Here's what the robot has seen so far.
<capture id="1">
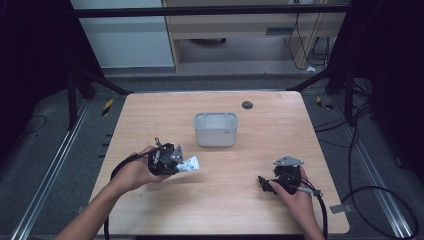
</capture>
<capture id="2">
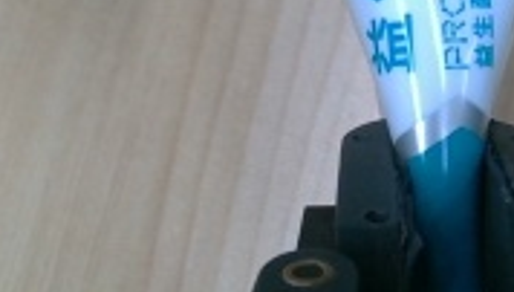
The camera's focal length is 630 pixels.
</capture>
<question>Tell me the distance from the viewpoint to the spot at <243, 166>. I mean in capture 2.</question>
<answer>Roughly 182mm.</answer>
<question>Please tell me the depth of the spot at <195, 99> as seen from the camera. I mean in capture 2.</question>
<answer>Roughly 187mm.</answer>
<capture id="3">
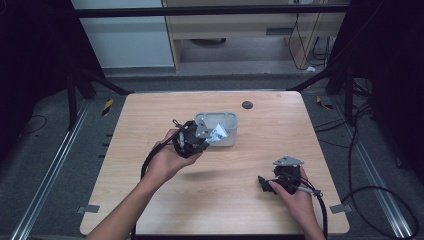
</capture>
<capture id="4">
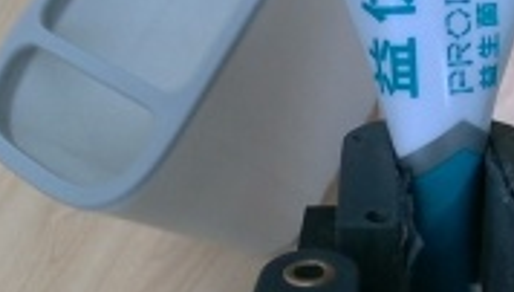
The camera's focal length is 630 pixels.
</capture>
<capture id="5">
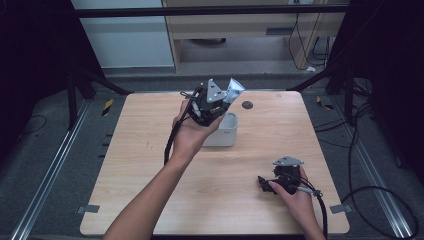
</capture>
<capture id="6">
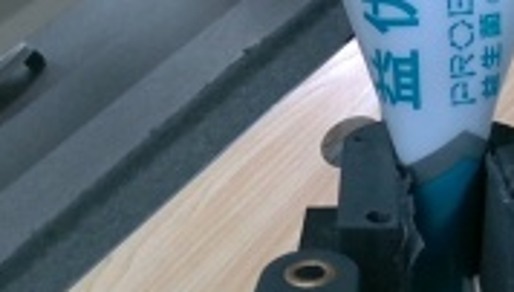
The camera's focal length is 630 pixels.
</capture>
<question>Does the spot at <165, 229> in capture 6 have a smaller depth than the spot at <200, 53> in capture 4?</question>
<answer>No.</answer>
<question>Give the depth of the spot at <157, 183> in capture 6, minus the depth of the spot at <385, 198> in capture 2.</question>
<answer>1396mm.</answer>
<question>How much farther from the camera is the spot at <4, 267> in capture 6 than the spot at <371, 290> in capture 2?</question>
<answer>1412mm.</answer>
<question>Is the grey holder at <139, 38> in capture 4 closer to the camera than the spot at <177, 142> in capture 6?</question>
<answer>Yes.</answer>
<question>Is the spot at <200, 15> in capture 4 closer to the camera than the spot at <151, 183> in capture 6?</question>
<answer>Yes.</answer>
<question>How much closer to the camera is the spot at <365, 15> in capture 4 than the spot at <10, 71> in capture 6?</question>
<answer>1811mm.</answer>
